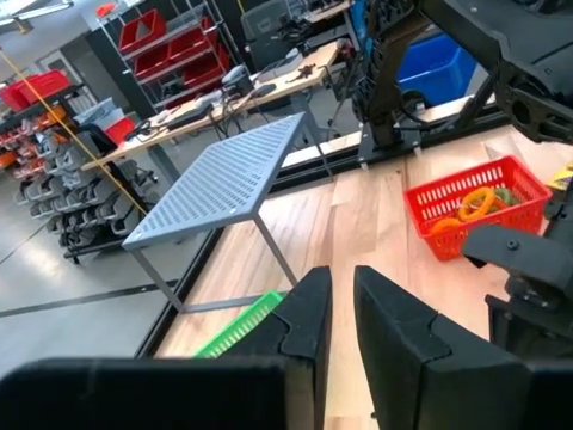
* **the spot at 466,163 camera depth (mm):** 631
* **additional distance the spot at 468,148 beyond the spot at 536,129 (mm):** 412
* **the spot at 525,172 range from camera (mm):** 459
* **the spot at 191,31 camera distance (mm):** 4171
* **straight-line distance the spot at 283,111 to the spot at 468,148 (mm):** 1878
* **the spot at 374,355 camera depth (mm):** 84
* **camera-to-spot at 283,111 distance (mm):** 2432
